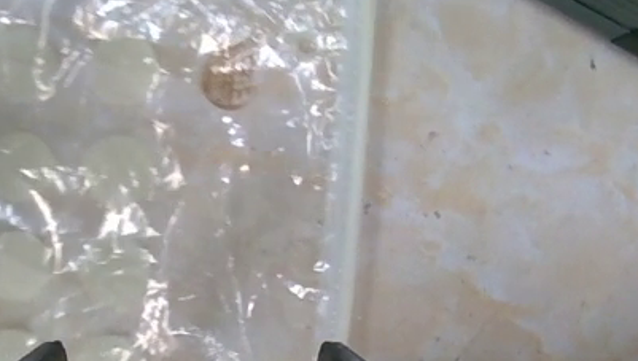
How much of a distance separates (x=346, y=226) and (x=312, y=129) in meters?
0.042

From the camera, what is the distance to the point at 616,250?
0.964ft

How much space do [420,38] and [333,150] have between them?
0.056 metres

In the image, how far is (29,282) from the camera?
10.72 inches

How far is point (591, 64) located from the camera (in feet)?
0.972

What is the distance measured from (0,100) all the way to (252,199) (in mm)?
113

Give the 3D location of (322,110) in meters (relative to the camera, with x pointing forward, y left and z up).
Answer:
(0.286, 0.000, 0.028)

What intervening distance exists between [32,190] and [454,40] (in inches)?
7.15

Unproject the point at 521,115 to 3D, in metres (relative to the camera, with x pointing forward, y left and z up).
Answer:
(0.293, -0.079, 0.025)

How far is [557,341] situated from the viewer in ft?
0.952

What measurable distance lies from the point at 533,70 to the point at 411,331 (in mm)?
114

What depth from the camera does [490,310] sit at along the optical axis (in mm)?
288

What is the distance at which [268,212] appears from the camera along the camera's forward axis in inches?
11.12

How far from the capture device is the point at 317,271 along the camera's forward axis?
0.283 metres

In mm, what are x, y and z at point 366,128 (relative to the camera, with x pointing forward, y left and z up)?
(288, -18, 20)

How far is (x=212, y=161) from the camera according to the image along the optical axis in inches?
11.09

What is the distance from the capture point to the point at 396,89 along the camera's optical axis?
0.289m

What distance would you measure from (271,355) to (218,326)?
0.025 metres
